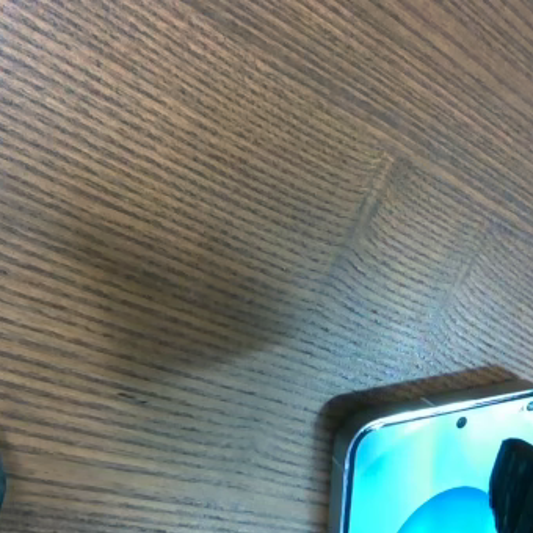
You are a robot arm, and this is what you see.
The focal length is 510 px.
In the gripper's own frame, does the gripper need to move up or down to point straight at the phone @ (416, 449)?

Down.

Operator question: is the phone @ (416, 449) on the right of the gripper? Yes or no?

Yes.

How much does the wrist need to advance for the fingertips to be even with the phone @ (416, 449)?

0.028m.

